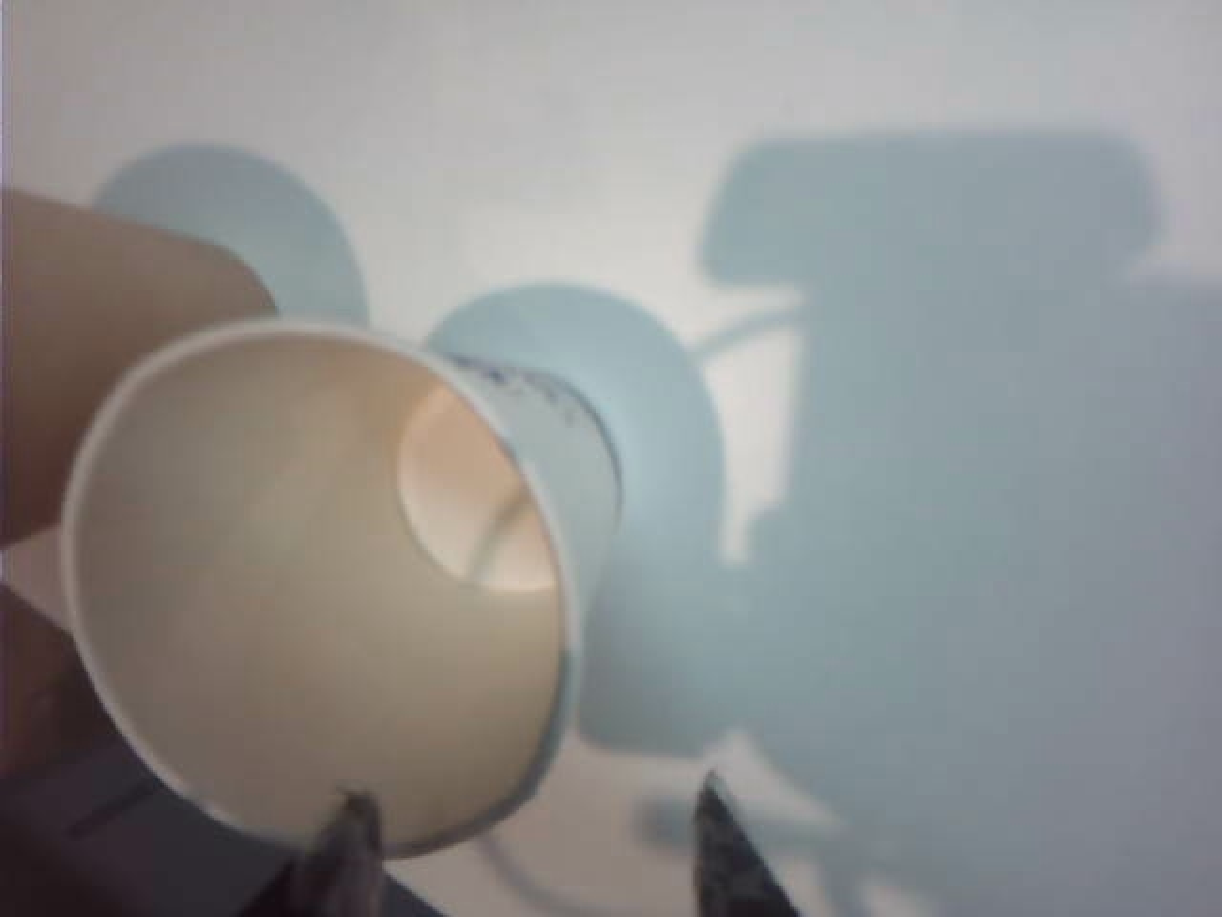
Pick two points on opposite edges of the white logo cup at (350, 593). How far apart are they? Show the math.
True size ≈ 7.3 cm
Opposite edges: (62, 526), (579, 647)
Size in the image = √((579 − 62)² + (647 − 526)²) = 531 px
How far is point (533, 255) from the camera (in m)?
0.193
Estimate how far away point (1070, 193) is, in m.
0.172
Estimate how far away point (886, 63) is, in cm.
17.5
